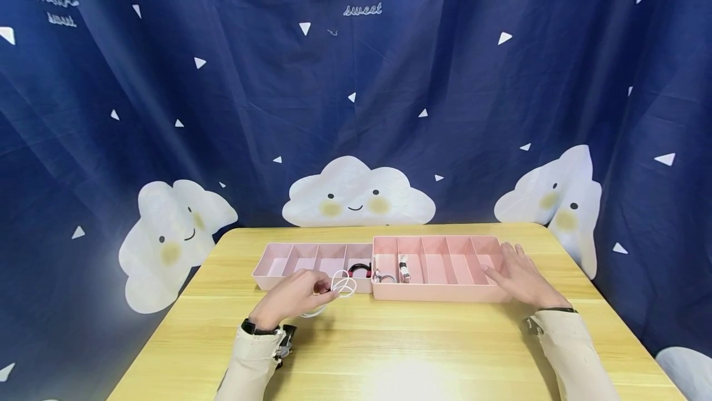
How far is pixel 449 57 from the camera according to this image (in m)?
0.547

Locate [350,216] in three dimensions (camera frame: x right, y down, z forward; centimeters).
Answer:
(-2.5, 5.8, 81.0)

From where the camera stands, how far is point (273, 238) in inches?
31.74

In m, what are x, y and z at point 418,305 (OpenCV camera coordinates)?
(0.135, 0.266, 0.593)

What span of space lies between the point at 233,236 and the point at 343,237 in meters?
0.367

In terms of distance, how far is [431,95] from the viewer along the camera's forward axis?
23.18 inches

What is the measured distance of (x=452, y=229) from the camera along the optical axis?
2.698ft

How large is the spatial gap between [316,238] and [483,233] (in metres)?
0.495

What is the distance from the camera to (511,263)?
554mm

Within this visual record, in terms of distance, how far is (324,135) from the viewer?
0.644 metres

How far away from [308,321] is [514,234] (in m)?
0.613

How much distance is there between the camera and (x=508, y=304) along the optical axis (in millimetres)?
579

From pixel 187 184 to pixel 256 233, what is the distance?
257mm

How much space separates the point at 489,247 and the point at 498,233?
0.120 meters

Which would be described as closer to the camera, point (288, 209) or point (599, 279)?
point (599, 279)

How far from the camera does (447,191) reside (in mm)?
746

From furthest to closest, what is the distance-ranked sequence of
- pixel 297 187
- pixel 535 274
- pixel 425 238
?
1. pixel 297 187
2. pixel 425 238
3. pixel 535 274

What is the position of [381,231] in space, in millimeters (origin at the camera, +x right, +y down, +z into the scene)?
(72, 112, 829)

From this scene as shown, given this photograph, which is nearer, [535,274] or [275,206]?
[535,274]

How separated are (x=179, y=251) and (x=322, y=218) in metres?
0.386

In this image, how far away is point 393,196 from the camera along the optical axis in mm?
766

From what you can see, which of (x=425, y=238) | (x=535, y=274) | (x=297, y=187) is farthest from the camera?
(x=297, y=187)
